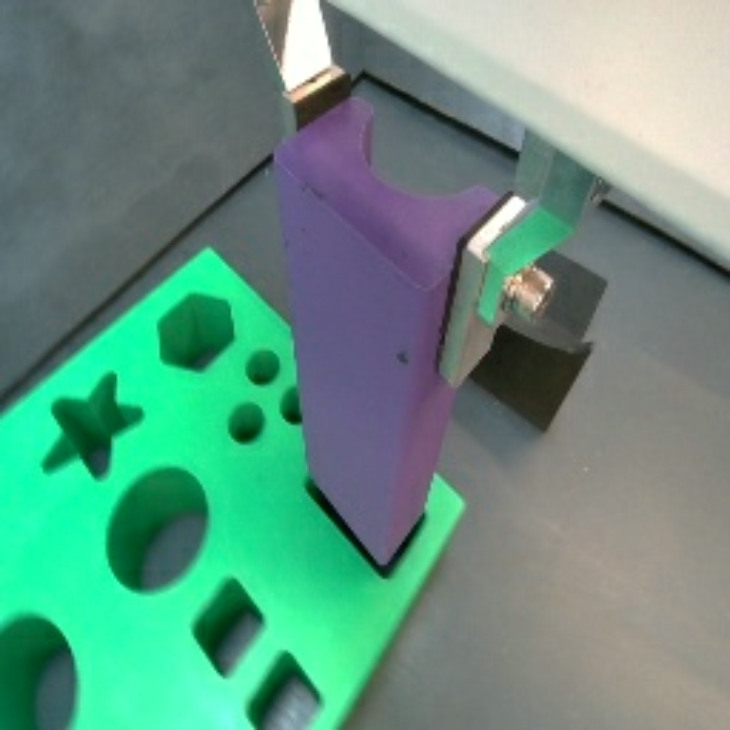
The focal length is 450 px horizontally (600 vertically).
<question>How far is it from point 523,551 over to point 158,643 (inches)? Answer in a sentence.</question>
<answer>Taking depth into account, point 523,551 and point 158,643 are 8.6 in apart.</answer>
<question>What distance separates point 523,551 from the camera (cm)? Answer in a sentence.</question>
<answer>The z-distance from the camera to point 523,551 is 29.0 cm.</answer>
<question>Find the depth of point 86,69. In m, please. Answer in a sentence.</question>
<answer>Along the camera's viewing axis, point 86,69 is 0.354 m out.</answer>
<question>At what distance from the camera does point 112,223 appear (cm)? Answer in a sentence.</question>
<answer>Looking through the camera, point 112,223 is about 36.6 cm away.</answer>
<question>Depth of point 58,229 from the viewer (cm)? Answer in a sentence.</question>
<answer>The camera is separated from point 58,229 by 34.1 cm.</answer>
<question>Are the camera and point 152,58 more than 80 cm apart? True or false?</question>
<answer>false</answer>
